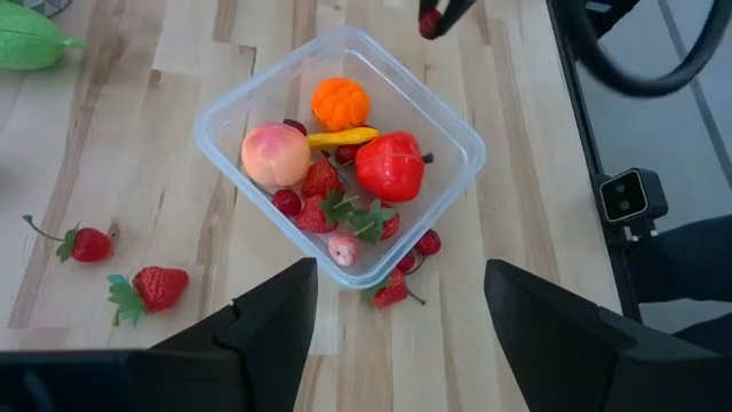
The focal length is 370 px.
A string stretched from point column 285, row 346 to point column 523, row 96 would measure 43cm.
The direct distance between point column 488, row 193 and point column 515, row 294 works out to 30cm.
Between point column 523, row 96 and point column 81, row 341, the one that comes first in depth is point column 81, row 341.
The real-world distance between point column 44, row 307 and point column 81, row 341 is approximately 4cm.
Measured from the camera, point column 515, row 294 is 9cm away.
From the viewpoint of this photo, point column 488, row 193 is 37cm away.
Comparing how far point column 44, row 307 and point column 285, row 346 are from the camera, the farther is point column 44, row 307.
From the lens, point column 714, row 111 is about 188cm away.
